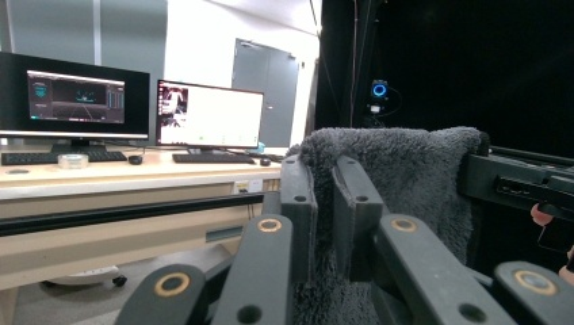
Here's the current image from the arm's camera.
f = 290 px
**If I'm looking through this camera, how far away is the point at <571, 195>?**
0.15 metres.

**If I'm looking through this camera, how far away is the point at <378, 18>?**
1.40 metres.

**Figure out the depth difference between the point at <289, 65> and the closer point at <48, 56>**
3.73 metres.

**More than 2.8 metres between the camera and the point at <431, 25>? Answer yes or no.**
No.

**Looking at this photo, what's the depth of the point at <211, 54>?**
4.37 metres.

**Would you say the point at <209, 69> lies more than 10 metres from where the camera is? Answer yes or no.**
No.

